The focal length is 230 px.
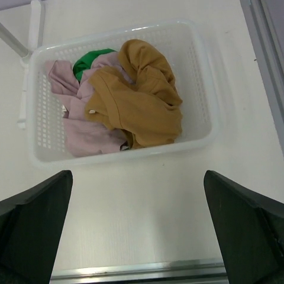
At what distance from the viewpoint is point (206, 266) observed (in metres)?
0.427

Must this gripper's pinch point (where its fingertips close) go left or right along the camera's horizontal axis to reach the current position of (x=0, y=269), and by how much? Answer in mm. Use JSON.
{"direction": "left", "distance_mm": 42}

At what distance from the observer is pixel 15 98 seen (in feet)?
1.897

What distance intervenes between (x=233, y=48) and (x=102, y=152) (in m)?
0.389

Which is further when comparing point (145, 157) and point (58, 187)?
point (145, 157)

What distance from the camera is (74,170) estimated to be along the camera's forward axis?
0.509m

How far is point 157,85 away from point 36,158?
0.256 m

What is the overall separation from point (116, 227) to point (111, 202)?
0.167 feet

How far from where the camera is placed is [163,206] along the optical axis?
1.526ft

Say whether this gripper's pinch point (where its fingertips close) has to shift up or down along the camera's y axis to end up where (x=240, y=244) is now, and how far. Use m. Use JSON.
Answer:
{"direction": "down", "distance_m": 0.021}

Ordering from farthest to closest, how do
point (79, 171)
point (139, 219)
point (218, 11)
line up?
point (218, 11) → point (79, 171) → point (139, 219)

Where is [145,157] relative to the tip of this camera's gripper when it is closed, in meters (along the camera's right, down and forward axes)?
(0.010, 0.013, 0.347)

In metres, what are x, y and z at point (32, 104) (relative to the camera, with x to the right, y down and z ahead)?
(-0.212, -0.073, 0.446)

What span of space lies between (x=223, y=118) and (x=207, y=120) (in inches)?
4.03

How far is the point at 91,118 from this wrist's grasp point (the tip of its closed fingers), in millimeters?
299

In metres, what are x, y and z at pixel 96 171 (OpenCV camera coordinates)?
(-0.098, 0.065, 0.502)

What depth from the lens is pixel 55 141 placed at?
1.561 feet

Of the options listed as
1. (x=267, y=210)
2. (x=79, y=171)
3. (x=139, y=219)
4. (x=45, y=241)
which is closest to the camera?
(x=267, y=210)

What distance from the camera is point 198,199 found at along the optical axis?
46.0 centimetres

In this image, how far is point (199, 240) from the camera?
0.440 metres

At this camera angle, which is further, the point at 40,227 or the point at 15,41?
the point at 15,41

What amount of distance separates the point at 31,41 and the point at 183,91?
414 mm

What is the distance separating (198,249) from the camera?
43.6cm

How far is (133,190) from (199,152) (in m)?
0.157

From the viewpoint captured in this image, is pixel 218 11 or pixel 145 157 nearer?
pixel 145 157

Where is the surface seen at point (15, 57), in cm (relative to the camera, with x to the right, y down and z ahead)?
(-33.7, -22.4, 61.1)

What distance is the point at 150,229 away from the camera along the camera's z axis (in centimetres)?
45.6
